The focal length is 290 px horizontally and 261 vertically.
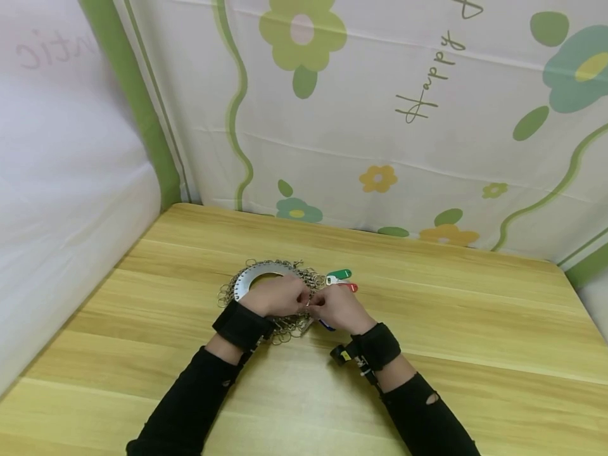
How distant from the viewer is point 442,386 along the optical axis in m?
0.47

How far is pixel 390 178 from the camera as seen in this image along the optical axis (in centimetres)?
60.3

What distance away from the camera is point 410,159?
556 mm

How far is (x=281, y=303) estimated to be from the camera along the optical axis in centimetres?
44.5

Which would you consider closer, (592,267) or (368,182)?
(368,182)

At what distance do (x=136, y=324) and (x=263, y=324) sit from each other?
0.25 m

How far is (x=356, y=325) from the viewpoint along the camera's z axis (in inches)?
16.66

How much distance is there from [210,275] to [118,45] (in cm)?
45.0

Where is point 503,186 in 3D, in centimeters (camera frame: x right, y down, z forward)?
(39.9, -9.3, 56.0)

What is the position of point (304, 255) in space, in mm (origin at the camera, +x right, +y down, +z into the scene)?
(3, 71, 670)

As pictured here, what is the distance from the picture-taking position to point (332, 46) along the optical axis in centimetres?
42.5

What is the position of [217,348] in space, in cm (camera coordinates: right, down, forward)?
(-11.5, 17.8, 40.2)

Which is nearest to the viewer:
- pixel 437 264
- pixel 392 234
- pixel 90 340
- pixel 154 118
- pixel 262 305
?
pixel 262 305

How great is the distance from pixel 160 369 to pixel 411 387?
0.38 m

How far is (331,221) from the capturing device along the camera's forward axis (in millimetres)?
740

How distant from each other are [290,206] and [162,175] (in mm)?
287

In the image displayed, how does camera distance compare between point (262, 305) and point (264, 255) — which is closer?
point (262, 305)

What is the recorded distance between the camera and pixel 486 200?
59.5 centimetres

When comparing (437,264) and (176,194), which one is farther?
(176,194)

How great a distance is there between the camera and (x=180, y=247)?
0.66 m

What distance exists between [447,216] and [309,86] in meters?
0.43

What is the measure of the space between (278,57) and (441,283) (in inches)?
22.51

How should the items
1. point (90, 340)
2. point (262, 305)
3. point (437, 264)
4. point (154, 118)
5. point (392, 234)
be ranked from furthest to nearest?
1. point (392, 234)
2. point (437, 264)
3. point (154, 118)
4. point (90, 340)
5. point (262, 305)
